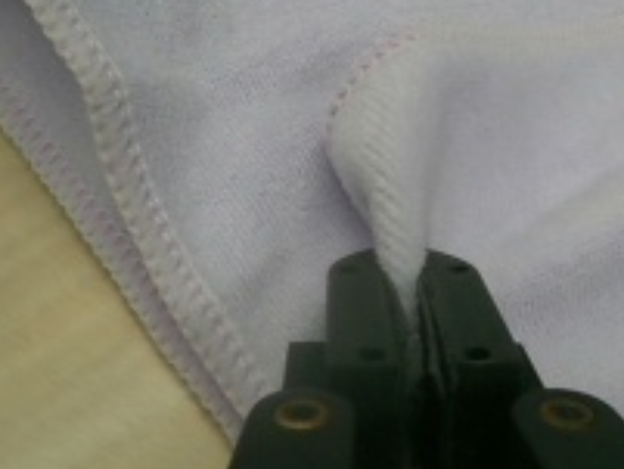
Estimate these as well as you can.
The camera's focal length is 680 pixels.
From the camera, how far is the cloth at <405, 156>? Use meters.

Roughly 0.125 m from the viewpoint.

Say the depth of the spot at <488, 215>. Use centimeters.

The spot at <488, 215> sits about 15.1 cm away.

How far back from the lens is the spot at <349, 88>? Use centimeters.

Somewhere near 14.8 cm.

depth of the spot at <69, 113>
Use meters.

Somewhere near 0.112 m.

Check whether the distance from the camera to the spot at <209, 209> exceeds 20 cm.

No

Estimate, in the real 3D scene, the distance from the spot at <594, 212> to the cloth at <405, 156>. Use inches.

Around 2.4 in, point to point.

